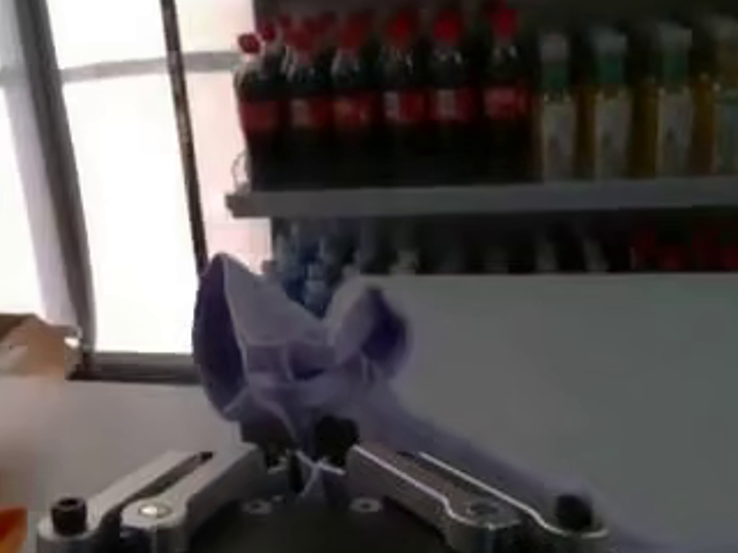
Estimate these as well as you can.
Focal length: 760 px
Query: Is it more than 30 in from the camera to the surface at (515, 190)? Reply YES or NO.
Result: YES
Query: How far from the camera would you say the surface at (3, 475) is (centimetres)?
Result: It's 39.9 cm away.
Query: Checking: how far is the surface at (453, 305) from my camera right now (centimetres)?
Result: Somewhere near 57.8 cm.
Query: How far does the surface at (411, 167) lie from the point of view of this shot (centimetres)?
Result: Roughly 115.4 cm from the viewpoint.
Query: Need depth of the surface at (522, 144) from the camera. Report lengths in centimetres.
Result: Maybe 113.1 cm.
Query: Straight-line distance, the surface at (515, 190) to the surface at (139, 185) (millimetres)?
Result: Roughly 1130 mm.
